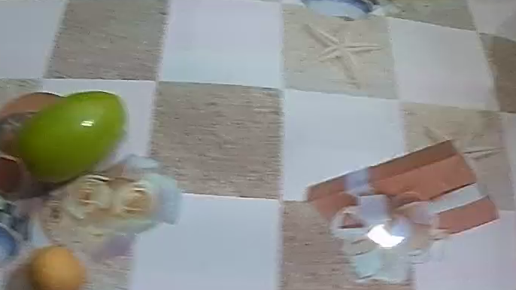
Should the green mango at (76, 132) be moved right or left so that it lands in the horizontal middle of the photo?
A. left
B. right
B
From this view, does the green mango appear narrower than 2 cm?
A. Yes
B. No
B
